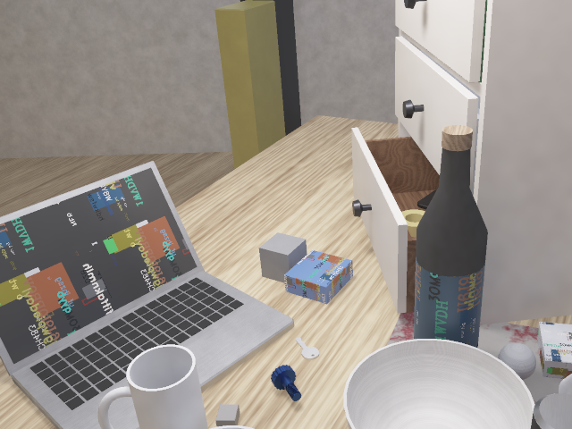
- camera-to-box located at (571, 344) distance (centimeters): 70.2
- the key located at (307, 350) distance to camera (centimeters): 76.9
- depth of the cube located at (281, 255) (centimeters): 89.7
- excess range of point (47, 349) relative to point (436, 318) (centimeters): 13.1
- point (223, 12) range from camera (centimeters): 200.2
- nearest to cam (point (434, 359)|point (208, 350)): point (434, 359)
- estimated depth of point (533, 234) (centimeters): 73.1
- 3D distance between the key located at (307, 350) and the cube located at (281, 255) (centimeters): 17.5
